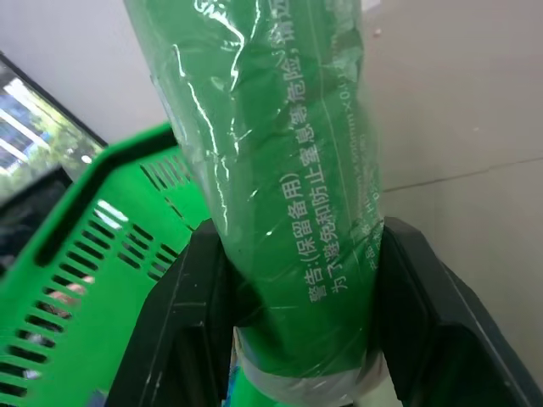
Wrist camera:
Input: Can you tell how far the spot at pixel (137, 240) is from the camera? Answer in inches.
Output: approx. 15.1 inches
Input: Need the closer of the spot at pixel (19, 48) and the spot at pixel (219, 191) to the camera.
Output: the spot at pixel (219, 191)
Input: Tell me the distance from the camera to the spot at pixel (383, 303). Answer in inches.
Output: approx. 2.8 inches
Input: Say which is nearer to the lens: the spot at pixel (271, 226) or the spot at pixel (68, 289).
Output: the spot at pixel (271, 226)
